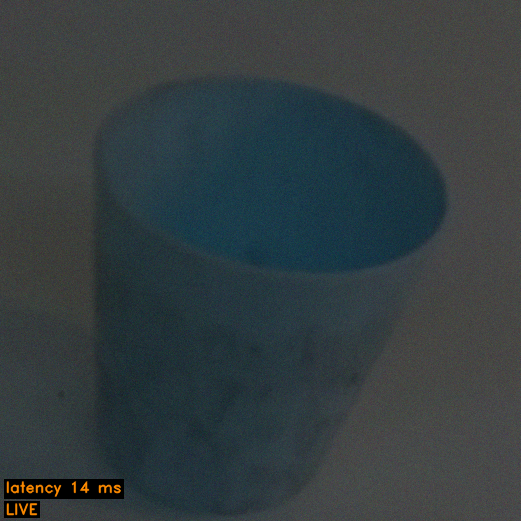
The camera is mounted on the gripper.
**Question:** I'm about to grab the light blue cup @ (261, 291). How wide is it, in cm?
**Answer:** 6.8 centimeters.

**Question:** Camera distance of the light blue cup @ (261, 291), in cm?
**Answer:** 25.9 centimeters.

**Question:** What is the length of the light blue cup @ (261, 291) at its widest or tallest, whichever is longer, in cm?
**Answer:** 10.4 centimeters.

